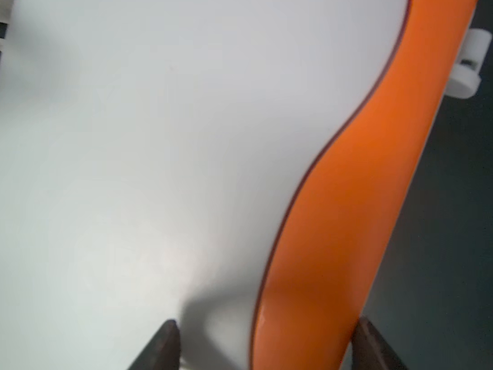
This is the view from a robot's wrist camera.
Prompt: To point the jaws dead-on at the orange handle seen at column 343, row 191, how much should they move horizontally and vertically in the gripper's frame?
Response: 2.2 cm to the right; 4.6 cm up.

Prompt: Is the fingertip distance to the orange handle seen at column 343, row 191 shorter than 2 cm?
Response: No.

